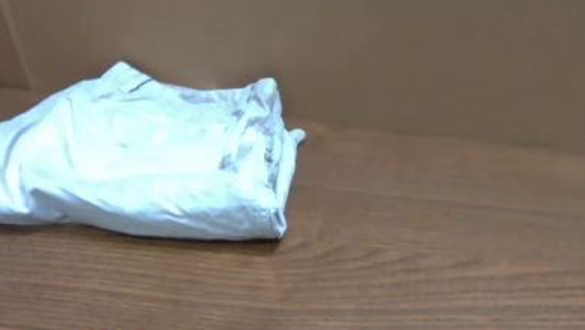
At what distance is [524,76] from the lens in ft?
1.79

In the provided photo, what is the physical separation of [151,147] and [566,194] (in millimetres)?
428

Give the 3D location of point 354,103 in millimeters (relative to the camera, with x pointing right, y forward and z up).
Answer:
(78, 603, 76)

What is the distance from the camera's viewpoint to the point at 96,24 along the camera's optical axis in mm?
614

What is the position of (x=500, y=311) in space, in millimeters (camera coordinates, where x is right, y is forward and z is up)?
(152, 332, -107)

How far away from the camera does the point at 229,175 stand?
1.336 ft

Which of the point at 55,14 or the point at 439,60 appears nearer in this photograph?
the point at 439,60

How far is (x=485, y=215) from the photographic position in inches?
17.44

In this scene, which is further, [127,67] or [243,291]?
[127,67]

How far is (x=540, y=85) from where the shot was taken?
0.55 metres

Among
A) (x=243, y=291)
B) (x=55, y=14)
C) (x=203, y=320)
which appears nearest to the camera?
(x=203, y=320)

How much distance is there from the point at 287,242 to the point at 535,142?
0.37 metres

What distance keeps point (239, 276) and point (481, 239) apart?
8.29 inches

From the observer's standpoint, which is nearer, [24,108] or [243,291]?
[243,291]

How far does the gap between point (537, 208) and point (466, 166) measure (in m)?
0.10

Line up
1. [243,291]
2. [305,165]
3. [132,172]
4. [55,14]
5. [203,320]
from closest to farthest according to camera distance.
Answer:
[203,320], [243,291], [132,172], [305,165], [55,14]

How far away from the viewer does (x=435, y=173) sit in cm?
51.4

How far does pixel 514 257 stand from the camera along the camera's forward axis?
38.7 cm

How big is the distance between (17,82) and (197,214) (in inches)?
16.58

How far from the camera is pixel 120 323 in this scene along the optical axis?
32.7cm

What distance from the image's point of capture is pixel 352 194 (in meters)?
0.47

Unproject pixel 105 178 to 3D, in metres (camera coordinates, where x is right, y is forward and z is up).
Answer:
(-0.154, 0.429, -0.012)

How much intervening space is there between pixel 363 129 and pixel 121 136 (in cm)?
27.9
